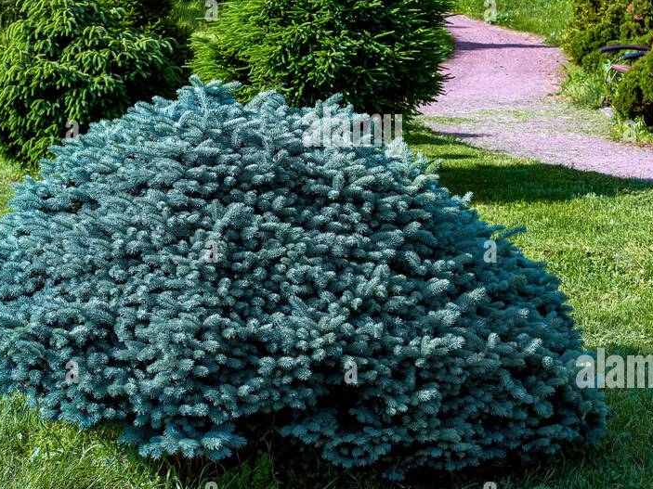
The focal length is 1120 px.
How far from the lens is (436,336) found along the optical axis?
4.12m

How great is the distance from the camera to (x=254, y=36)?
8.90 metres

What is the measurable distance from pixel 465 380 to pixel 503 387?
0.54 feet

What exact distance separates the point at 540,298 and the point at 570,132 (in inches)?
358

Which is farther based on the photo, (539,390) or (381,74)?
(381,74)

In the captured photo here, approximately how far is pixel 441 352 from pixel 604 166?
7.43m

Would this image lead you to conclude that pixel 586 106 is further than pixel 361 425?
Yes

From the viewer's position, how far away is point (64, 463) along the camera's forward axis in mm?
4365

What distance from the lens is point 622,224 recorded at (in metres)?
8.25

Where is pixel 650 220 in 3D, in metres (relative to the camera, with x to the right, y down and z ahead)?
(2.43, -0.18, 8.36)

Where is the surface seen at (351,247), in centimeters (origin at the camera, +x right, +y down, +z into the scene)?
(9, 1, 420)

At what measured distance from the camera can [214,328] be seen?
13.0 feet

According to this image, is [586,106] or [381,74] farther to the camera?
[586,106]

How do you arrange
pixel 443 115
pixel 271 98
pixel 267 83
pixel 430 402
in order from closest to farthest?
pixel 430 402
pixel 271 98
pixel 267 83
pixel 443 115

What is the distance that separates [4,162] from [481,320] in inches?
291

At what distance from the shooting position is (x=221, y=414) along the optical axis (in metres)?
3.92

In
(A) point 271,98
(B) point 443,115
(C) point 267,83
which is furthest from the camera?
(B) point 443,115

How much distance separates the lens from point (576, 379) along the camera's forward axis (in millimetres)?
4340

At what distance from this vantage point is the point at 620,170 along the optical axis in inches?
421

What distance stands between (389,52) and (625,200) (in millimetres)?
2261

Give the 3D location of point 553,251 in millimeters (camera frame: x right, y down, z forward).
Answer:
(1531, 50, 7551)

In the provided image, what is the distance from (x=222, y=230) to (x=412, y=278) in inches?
29.1

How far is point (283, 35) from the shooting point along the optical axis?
8691 millimetres
